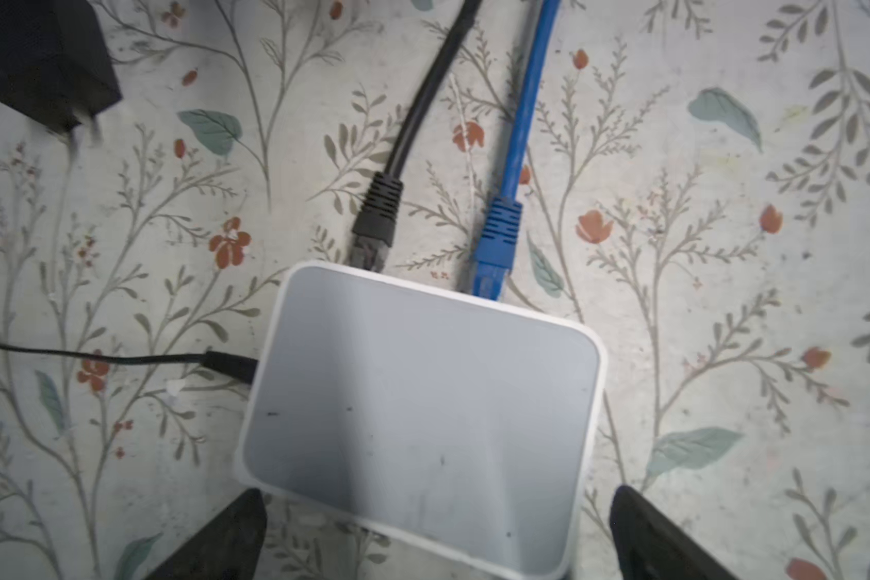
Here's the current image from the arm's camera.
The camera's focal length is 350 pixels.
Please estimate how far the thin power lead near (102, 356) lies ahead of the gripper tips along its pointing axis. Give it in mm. Approx. 61 mm.
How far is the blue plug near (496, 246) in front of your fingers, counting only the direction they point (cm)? 4.7 cm along the approach axis.
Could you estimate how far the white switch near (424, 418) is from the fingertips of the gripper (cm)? 2.3 cm, roughly.
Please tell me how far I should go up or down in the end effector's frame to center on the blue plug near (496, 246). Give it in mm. For the arm to point straight at the blue plug near (496, 246), its up/down shift in the end effector's frame is 54 mm up.
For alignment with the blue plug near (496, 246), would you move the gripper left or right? Pretty sure it's right.
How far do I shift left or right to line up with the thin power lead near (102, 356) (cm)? My estimate is 13.8 cm to the left.
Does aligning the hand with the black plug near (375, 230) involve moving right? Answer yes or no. No.
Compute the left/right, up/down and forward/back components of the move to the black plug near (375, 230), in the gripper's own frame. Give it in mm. Go 19 mm to the left, 57 mm up and 56 mm forward.
